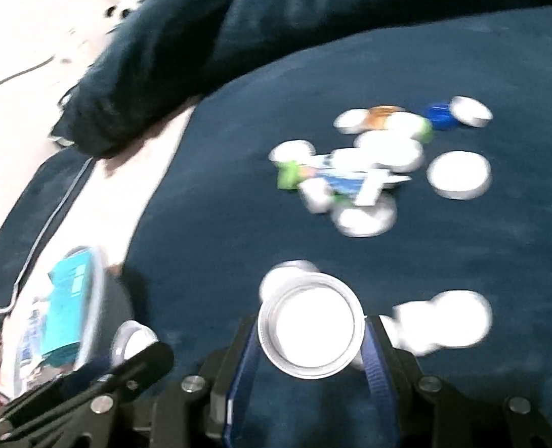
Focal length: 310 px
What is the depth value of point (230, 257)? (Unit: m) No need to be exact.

about 0.29 m

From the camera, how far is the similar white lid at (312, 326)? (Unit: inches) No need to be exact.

about 5 in

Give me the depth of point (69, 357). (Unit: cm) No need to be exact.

about 22 cm

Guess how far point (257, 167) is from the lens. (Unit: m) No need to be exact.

about 0.36 m

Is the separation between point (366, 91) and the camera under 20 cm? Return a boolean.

false

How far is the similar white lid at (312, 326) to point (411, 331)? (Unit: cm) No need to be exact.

about 6 cm

